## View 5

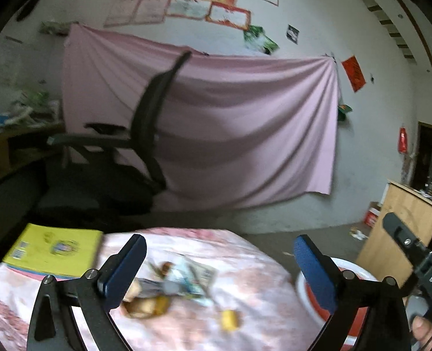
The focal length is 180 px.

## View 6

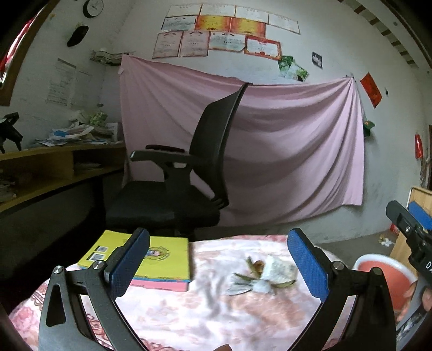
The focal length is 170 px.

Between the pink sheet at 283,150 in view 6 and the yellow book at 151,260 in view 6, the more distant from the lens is the pink sheet.
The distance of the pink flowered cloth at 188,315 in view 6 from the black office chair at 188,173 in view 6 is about 0.356 m.
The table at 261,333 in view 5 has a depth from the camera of 0.157 m.
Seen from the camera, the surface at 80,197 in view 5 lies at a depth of 0.427 m.
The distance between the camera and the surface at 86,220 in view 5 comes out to 0.398 m.
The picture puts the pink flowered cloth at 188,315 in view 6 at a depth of 0.160 m.
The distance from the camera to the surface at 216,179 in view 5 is 1.053 m.
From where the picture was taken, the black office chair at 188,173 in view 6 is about 0.453 m away.
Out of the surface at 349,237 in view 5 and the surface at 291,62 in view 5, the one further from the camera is the surface at 349,237 in view 5.
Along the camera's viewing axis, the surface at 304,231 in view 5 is 1.410 m out.
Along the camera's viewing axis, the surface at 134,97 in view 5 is 0.795 m out.
